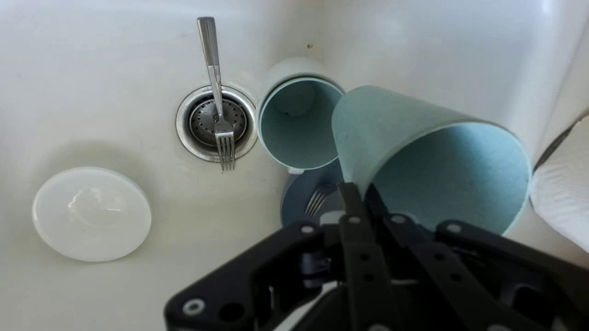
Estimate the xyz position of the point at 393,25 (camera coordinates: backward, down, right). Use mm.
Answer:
(-437, -183, 126)

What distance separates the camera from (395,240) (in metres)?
0.12

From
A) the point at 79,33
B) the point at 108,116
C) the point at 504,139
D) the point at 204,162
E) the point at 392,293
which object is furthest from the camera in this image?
the point at 204,162

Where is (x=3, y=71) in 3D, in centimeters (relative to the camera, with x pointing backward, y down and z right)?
(-37.9, -10.7, -32.8)

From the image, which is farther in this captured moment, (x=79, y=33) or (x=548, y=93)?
(x=548, y=93)

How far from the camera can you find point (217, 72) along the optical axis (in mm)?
426

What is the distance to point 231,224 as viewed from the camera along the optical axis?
0.53 meters

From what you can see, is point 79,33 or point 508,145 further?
point 79,33

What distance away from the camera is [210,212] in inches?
20.40

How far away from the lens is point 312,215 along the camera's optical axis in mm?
549

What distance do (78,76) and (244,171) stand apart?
0.23 m

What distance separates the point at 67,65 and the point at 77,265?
28.0cm

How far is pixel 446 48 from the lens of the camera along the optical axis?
461 millimetres

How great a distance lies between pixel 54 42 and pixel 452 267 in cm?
45.4

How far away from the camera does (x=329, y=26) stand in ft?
1.39

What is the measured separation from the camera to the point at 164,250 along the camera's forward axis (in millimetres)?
525

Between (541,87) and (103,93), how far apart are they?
0.61 m
